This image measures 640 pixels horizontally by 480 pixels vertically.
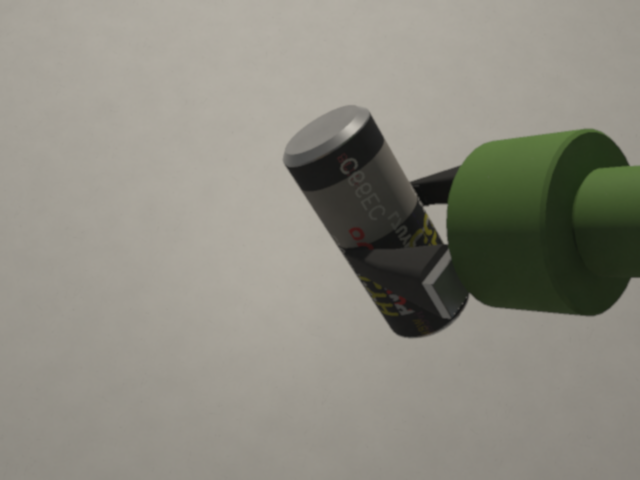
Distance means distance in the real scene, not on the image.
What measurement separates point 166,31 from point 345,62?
0.472 m

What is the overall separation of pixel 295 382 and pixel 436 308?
1.079 m

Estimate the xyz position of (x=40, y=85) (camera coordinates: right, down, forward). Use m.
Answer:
(-0.684, -0.378, 1.709)

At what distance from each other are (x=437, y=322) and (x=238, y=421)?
0.995 meters

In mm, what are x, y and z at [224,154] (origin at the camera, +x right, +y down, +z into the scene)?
(-222, -199, 1622)

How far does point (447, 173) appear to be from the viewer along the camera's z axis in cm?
38.4

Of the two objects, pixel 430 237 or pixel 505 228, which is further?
pixel 430 237

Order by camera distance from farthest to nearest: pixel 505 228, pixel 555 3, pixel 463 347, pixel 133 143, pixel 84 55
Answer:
pixel 555 3, pixel 84 55, pixel 133 143, pixel 463 347, pixel 505 228

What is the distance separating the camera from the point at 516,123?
66.56 inches

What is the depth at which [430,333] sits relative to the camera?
40.0 centimetres

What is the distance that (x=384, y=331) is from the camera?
141.7cm

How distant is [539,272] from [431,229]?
115 millimetres

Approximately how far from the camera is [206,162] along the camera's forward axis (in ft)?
5.282

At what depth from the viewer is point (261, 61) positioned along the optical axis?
1767 mm

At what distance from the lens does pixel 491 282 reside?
300 millimetres

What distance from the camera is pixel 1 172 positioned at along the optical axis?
1581mm

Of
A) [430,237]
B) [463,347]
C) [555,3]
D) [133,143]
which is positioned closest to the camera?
[430,237]

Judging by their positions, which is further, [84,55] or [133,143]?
[84,55]

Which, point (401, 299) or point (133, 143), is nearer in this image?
point (401, 299)

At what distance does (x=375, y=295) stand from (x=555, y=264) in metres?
0.139

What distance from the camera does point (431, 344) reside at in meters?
1.406

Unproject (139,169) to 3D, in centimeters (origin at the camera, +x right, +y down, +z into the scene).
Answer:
(-41.3, -16.1, 159.5)

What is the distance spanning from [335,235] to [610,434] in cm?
115.3
